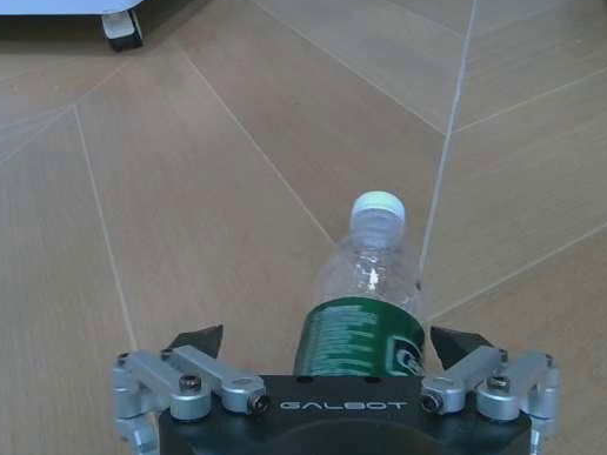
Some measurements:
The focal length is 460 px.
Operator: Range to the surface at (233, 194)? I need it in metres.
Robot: Around 0.368 m.
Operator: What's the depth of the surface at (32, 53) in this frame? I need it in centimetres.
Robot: Approximately 64.1 cm.
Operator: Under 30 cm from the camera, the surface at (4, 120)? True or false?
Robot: false
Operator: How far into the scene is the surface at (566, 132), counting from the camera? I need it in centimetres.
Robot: Roughly 37.5 cm.
